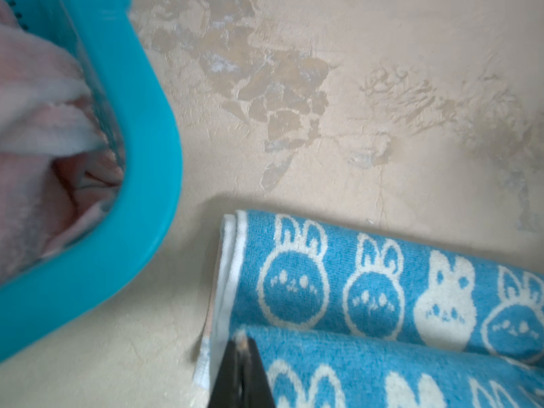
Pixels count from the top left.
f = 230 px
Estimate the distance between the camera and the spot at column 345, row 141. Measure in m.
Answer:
~0.196 m.
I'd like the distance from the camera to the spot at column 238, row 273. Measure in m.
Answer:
~0.132 m.
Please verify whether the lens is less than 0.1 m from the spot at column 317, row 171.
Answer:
No.
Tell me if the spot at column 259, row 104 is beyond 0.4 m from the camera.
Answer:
No.
